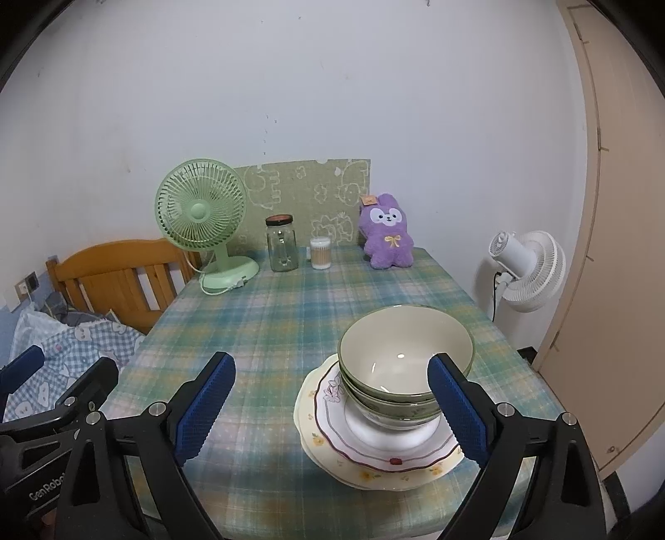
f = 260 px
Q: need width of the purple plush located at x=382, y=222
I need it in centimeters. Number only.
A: 11.5
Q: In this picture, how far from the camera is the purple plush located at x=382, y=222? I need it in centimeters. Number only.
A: 65.5
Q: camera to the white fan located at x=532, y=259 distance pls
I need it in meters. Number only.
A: 0.625
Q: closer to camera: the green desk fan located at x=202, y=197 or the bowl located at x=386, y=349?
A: bowl
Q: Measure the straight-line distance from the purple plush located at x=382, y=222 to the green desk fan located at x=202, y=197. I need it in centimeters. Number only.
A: 44.7
